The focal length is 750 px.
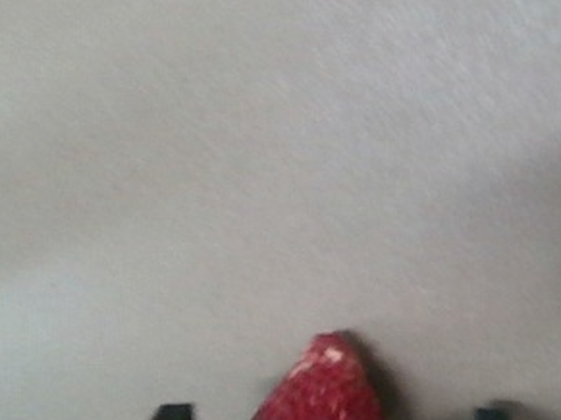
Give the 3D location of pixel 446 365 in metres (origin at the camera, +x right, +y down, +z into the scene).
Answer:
(0.035, 0.033, 0.155)

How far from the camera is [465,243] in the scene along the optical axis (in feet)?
0.49

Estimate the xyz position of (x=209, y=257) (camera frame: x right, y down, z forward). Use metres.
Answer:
(-0.016, 0.011, 0.181)

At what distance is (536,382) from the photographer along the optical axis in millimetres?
146

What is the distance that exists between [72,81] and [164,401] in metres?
0.08

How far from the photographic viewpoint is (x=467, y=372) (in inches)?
6.03

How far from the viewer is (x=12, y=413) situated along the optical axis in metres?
0.22

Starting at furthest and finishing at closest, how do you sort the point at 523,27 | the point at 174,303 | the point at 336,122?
the point at 174,303 > the point at 336,122 > the point at 523,27

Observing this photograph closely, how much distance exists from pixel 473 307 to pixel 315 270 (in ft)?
0.12

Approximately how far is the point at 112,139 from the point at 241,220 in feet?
0.13

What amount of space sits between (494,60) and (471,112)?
0.01 metres

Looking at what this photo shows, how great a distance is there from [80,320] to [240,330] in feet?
0.16

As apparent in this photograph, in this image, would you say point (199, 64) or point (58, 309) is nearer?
point (199, 64)

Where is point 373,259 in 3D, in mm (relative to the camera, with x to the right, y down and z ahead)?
(20, 10, 160)

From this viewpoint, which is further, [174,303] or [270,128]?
[174,303]

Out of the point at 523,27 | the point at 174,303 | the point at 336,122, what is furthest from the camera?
the point at 174,303

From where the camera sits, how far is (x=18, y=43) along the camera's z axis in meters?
0.20

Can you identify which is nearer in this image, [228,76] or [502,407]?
[502,407]

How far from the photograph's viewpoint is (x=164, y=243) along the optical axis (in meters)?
0.19

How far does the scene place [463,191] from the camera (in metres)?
0.15

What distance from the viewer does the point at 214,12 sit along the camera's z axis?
0.558 feet

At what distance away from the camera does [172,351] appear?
0.19 meters

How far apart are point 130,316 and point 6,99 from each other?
0.07 m
